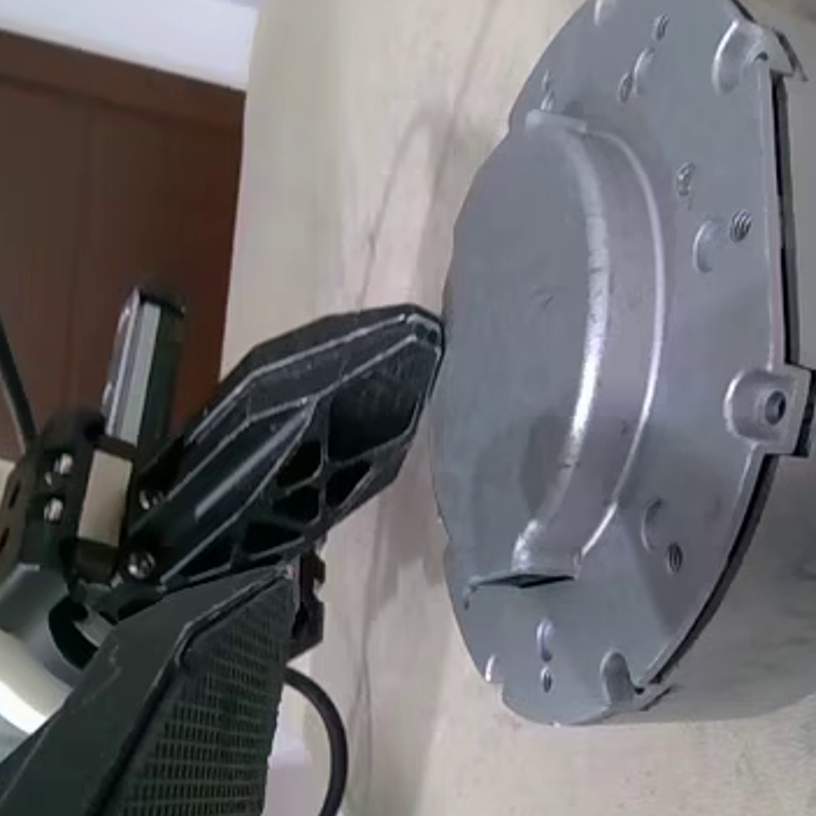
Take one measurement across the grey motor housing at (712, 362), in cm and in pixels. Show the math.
Physical size ≈ 7.0 cm
Edge pixels: (670, 718), (753, 16)
Size in pixels = √((753 − 670)² + (718 − 16)²) = 707 px
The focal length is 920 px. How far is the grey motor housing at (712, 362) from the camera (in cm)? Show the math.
Depth = focal length × physical size ÷ size in pixels = 920 × 7.0 ÷ 707 = 9.1 cm
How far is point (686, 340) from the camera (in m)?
0.089
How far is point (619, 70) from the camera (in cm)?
10.8
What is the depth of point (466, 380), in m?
0.131
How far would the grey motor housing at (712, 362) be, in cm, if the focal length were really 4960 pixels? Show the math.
Depth = focal length × physical size ÷ size in pixels = 4960 × 7.0 ÷ 707 = 49.1 cm
